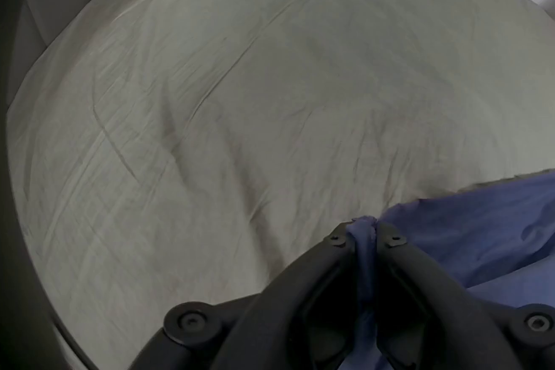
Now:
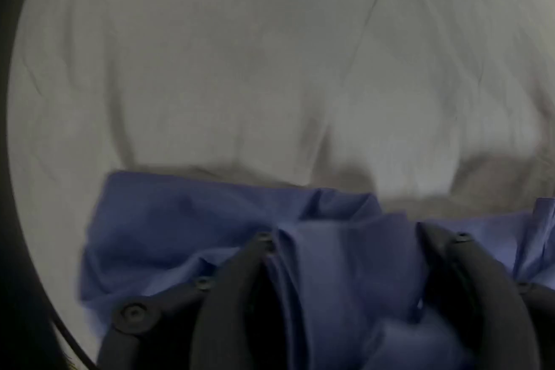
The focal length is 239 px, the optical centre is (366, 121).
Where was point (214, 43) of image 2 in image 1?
[355, 179]
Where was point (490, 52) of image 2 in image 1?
[538, 172]
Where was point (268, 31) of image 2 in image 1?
[395, 172]
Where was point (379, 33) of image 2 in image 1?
[468, 171]
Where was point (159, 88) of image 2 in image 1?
[310, 213]
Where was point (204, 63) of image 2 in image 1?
[350, 197]
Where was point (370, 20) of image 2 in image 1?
[461, 160]
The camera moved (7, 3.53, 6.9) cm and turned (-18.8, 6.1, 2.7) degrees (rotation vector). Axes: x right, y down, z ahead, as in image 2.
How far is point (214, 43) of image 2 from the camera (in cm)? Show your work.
Same point in image 1: (355, 179)
Lens distortion: too large to triangulate
Estimated depth ≈ 13.1 cm
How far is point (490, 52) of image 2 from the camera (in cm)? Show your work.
Same point in image 1: (538, 172)
Lens distortion: too large to triangulate
Estimated depth ≈ 20.9 cm
